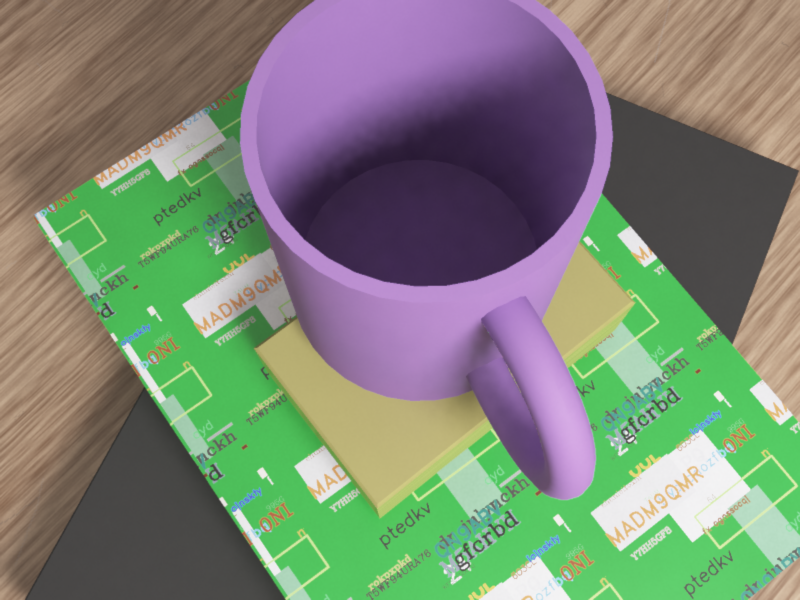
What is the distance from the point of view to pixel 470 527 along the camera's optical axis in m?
0.27

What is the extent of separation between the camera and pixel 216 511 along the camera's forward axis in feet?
0.99

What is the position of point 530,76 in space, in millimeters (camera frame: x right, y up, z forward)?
(28, 48, 209)

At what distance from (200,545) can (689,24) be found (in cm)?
26.6

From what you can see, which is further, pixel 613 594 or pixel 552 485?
pixel 613 594

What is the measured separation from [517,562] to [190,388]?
10.5cm

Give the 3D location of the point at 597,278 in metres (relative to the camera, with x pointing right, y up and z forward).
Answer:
(0.053, 0.006, 0.263)

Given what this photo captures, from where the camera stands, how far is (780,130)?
369 millimetres

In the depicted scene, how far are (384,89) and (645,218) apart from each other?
13.2cm

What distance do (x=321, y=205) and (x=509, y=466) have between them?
0.09 m

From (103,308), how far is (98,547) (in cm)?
7.3

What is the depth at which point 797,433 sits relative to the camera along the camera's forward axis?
27.9cm

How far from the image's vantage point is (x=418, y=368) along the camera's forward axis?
22.0 centimetres

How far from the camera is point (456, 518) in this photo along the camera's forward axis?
0.27 meters

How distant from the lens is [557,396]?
179 mm

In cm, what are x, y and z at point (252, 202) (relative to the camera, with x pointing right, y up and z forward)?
(-4.5, 3.0, 30.1)

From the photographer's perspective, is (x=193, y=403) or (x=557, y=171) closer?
(x=557, y=171)

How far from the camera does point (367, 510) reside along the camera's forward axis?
27.3 cm

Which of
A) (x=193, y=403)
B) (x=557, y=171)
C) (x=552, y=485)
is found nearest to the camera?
(x=552, y=485)

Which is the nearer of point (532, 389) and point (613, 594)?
point (532, 389)

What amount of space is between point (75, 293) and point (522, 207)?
0.17 m

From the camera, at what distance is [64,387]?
1.116ft

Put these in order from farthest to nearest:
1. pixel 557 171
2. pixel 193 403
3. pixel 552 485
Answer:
1. pixel 193 403
2. pixel 557 171
3. pixel 552 485
